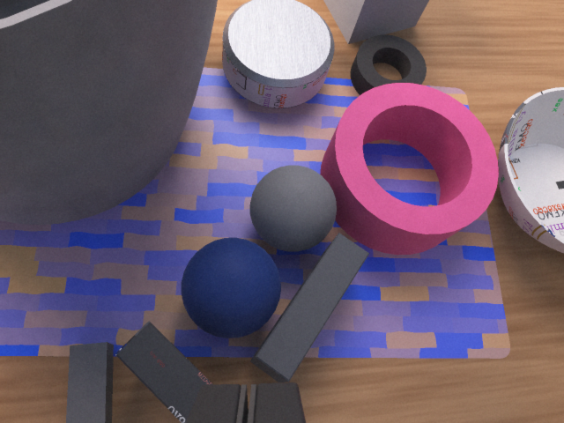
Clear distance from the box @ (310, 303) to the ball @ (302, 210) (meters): 0.005
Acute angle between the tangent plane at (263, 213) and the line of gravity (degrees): 34
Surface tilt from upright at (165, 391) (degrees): 90
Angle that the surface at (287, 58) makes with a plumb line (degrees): 90
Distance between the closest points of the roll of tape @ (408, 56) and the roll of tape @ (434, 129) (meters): 0.011
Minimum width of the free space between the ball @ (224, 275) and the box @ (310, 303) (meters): 0.005
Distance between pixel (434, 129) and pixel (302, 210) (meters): 0.130
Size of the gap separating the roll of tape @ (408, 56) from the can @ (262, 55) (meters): 0.021
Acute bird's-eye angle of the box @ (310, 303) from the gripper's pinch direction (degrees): 54
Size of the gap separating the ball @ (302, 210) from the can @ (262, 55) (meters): 0.064
